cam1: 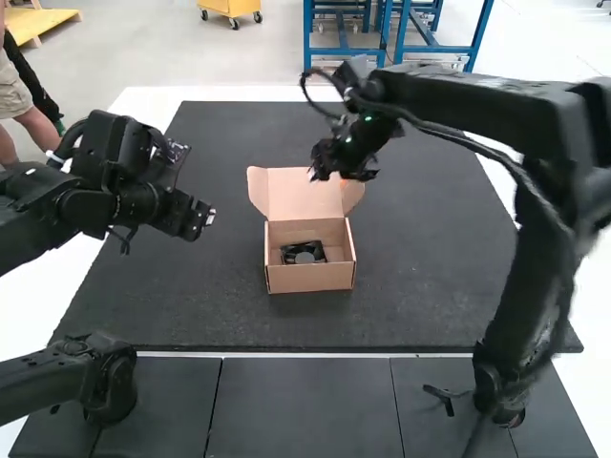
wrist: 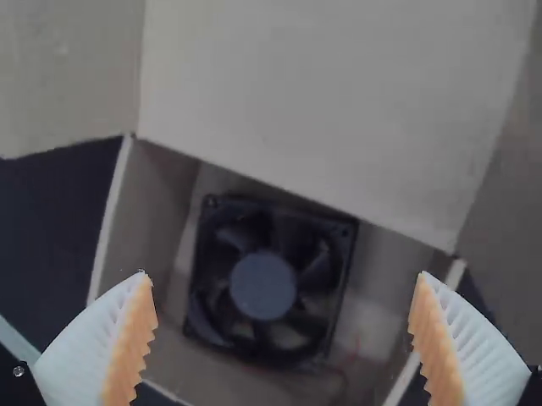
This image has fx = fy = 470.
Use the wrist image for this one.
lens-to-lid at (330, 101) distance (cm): 17.9
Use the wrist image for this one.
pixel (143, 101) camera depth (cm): 21.0
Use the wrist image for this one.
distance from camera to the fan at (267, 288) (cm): 27.3
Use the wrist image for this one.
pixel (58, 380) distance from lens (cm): 9.2
